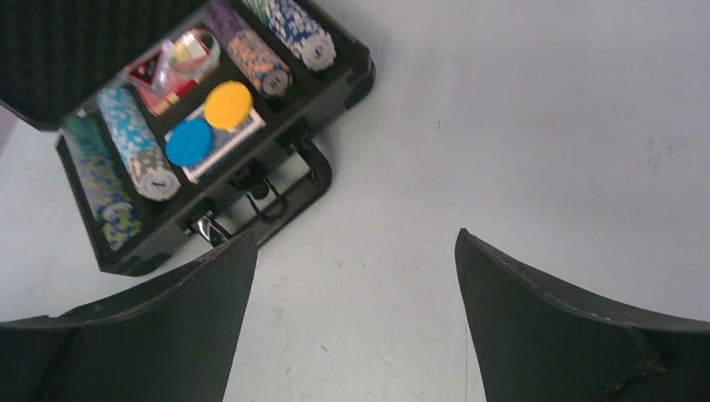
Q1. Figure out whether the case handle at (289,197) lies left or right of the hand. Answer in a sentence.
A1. In the photo, the case handle at (289,197) is found to the left of the gripper.

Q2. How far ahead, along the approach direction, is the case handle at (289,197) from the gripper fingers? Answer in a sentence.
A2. The forward offset of the case handle at (289,197) from the gripper's fingertips along the gripper's axis is 14.1cm.

